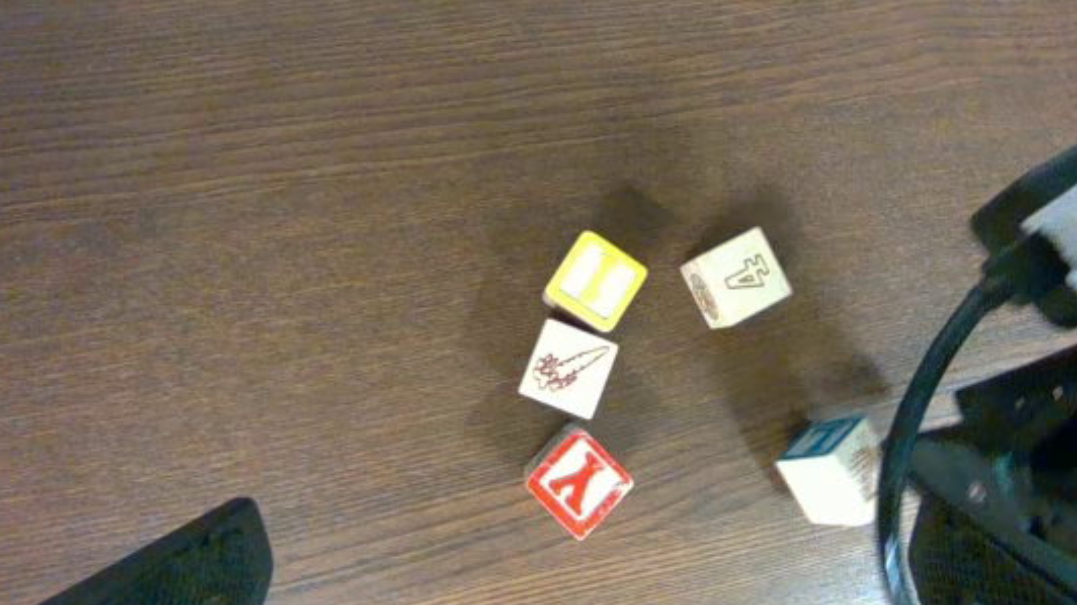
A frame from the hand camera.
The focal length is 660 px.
Question: Could you check if the red drawing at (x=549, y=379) is to the left or right of the plain pale cube at (x=735, y=278) in this image?
Answer: left

Question: Is the yellow-faced cube at (x=596, y=284) thinner than 0.01 m in width?
Answer: No

Question: Can you confirm whether the red-bordered cube at (x=577, y=480) is narrower than 0.018 m?
Answer: No

Question: For moving the red drawing to the red-bordered cube at (x=577, y=480), state the direction in the image: up or down.
Answer: down

Question: Judging by the image, which way, down or up, should the red-bordered cube at (x=577, y=480) go to reach the yellow-faced cube at (x=596, y=284)?
Answer: up

